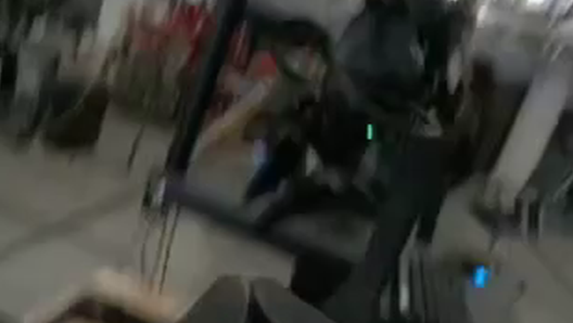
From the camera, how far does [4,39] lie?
15.035 feet

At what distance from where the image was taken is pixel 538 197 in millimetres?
5244

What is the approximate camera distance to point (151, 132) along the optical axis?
5.10m

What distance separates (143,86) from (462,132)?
4.58 m

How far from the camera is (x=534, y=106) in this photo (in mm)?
5080

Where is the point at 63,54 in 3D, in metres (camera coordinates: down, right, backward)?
(-0.860, -1.786, -4.660)

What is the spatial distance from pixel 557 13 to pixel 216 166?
14.175ft

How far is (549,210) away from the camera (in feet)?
17.29

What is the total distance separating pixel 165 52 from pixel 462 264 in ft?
13.18

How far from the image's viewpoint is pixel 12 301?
6.704ft

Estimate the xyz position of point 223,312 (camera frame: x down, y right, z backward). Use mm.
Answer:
(22, -9, -87)

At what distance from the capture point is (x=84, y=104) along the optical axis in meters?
4.56

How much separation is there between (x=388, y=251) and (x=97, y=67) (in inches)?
179.11

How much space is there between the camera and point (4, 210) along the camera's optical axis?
273.2cm

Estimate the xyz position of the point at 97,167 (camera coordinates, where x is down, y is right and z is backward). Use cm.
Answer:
(4.0, -123.1, -378.0)

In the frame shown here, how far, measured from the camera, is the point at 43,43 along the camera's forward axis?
14.830ft

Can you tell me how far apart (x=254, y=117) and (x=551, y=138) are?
431.6 centimetres
